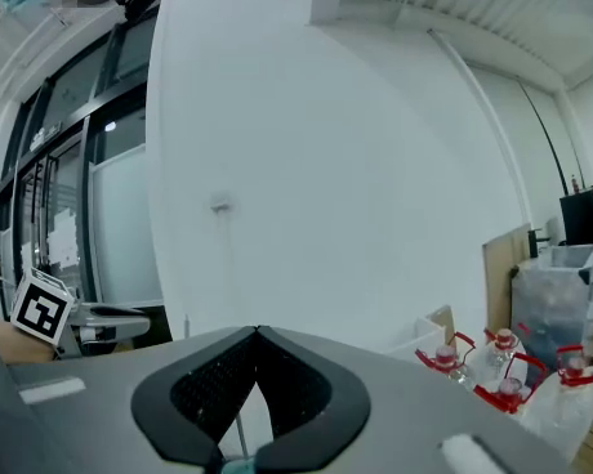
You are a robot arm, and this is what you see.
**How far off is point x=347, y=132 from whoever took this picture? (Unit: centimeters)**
Approximately 89.5 cm.

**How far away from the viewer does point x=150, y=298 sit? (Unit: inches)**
I'd estimate 43.0 in.

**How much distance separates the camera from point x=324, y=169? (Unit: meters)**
I'd estimate 0.873 m.

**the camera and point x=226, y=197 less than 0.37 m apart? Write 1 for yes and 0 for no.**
0

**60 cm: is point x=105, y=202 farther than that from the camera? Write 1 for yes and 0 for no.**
1

